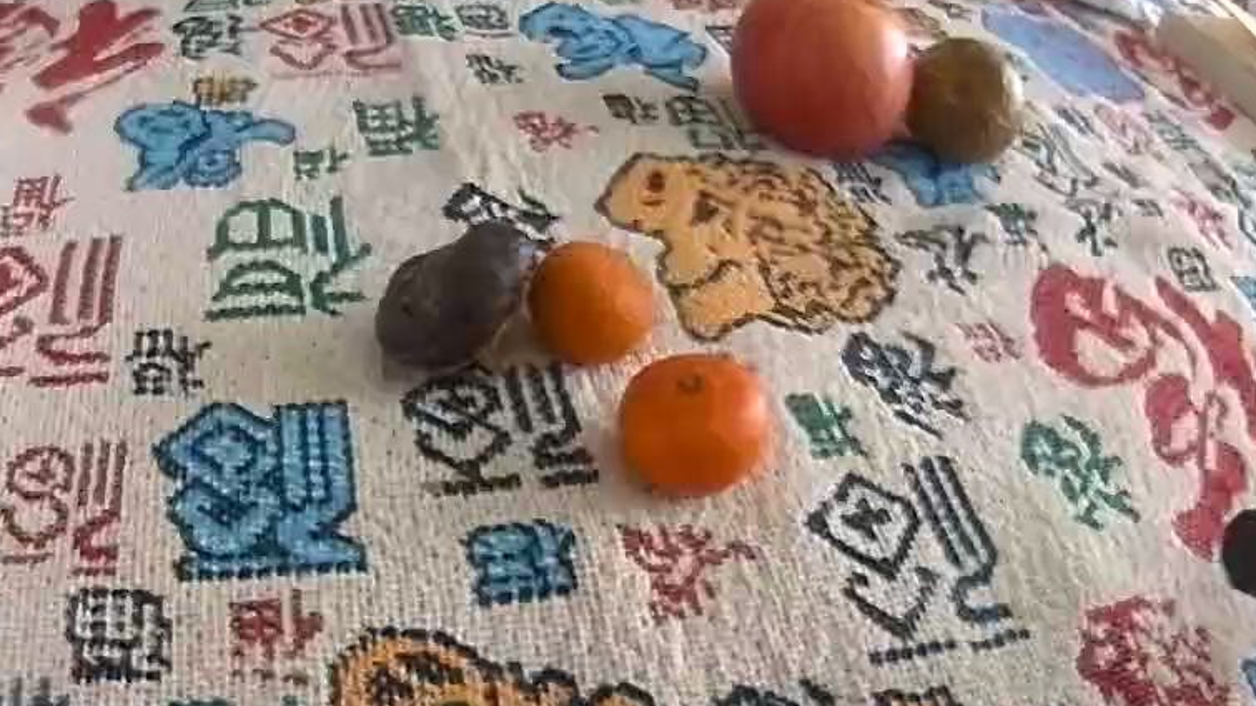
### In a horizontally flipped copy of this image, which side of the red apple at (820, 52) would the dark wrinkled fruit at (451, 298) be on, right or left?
right

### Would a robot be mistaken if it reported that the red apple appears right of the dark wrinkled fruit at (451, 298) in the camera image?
no

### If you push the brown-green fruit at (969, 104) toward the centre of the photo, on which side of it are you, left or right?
right

